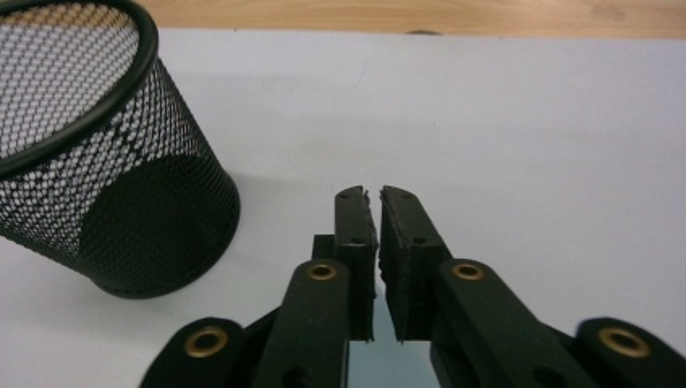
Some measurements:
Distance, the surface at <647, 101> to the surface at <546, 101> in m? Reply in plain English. roughly 0.056 m
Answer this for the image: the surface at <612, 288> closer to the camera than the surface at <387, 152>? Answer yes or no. Yes
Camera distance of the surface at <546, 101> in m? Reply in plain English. I'd say 0.212 m.
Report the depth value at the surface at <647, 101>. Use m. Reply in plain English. Estimated at 0.205 m.
